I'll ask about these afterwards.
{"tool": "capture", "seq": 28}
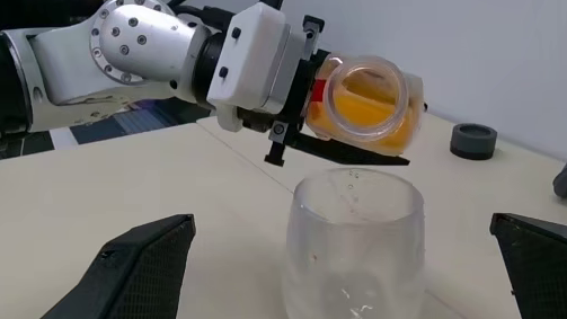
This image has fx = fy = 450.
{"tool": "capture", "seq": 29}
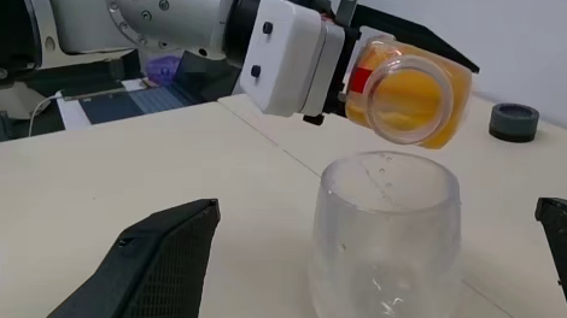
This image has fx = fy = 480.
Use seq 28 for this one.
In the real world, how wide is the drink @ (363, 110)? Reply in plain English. To grasp the drink @ (363, 110), the gripper must open about 2.3 in.
